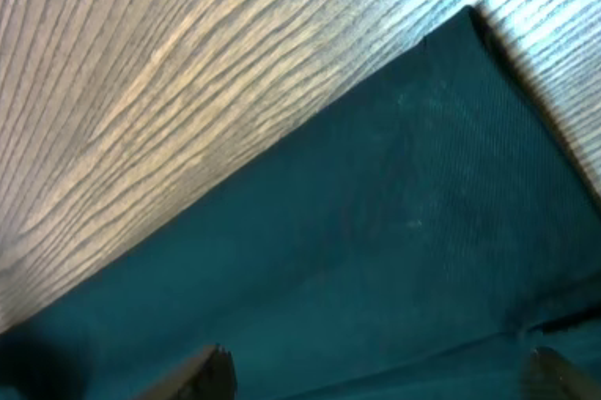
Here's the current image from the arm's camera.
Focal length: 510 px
> What's the distance between the gripper's fingertips and the dark fabric at [401, 251] (inches)? Number only.
5.1
